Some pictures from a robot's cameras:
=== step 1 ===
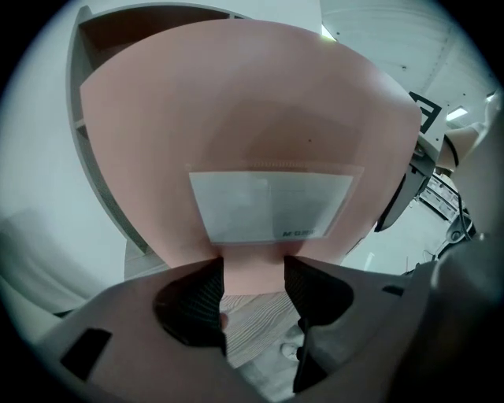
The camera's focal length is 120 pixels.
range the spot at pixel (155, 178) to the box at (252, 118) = 4.7 cm
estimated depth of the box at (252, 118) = 3.0 cm
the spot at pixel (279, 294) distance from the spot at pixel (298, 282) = 19.5 cm
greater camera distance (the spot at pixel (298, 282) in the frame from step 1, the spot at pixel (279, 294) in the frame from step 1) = The spot at pixel (279, 294) in the frame from step 1
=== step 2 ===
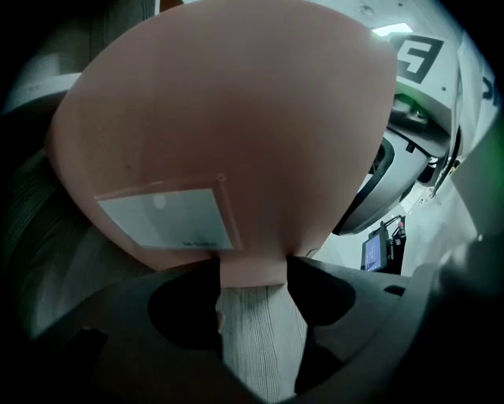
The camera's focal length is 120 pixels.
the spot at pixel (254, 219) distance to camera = 6.4 cm
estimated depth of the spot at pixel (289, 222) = 6.8 cm
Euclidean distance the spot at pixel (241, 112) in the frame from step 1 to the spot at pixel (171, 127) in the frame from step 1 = 2.2 cm
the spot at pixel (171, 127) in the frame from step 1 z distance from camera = 2.9 cm
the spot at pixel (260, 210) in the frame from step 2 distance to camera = 6.0 cm
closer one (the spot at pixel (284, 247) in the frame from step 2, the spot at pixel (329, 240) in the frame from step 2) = The spot at pixel (284, 247) in the frame from step 2
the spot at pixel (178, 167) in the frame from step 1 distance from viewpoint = 4.1 cm
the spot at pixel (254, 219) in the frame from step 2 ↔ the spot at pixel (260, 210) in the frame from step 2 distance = 0.8 cm
